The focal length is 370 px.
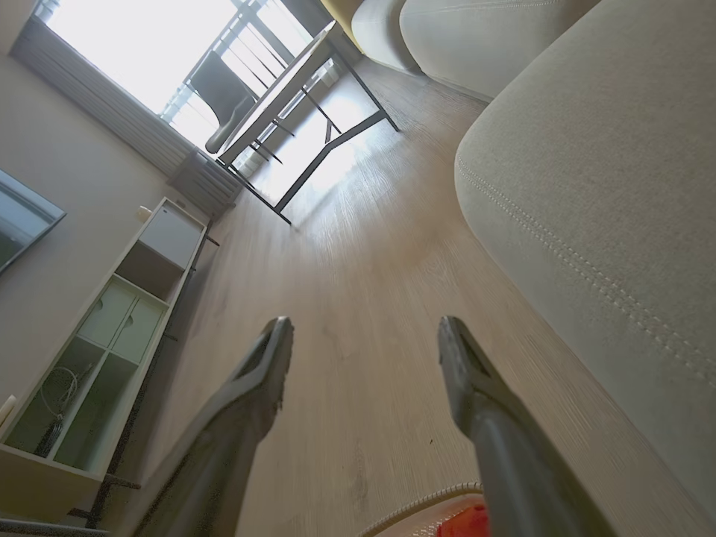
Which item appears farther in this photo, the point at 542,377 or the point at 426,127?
the point at 426,127

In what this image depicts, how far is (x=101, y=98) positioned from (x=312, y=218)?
9.035 ft

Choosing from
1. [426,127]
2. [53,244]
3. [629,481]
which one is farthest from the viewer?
[53,244]

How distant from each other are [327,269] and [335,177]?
661 mm

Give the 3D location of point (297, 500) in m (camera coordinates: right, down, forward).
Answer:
(-0.126, 0.487, 0.775)

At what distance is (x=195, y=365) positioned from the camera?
1.682 meters

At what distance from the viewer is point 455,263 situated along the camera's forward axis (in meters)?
0.841

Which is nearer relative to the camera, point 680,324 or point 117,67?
point 680,324

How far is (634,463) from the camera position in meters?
0.422

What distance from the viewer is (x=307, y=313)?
1.208 metres

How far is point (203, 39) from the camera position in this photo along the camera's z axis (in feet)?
10.370

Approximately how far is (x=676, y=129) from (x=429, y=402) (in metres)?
0.568

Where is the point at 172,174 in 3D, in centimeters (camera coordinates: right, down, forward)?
(-165.7, -84.5, 330.4)

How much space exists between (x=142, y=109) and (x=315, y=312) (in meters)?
3.090

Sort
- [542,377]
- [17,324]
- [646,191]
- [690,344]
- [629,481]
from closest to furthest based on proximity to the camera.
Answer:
[690,344], [646,191], [629,481], [542,377], [17,324]

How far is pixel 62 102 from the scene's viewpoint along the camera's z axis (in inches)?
118.94

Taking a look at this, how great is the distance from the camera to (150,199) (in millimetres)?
3043

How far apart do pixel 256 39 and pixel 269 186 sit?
5.142 feet

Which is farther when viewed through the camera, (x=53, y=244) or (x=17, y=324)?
(x=53, y=244)

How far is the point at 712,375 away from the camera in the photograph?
0.569 ft

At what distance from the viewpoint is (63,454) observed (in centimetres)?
136.7

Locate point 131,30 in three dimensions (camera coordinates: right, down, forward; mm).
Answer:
(-1895, -1991, 3035)

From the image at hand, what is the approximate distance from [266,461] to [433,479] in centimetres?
50.5
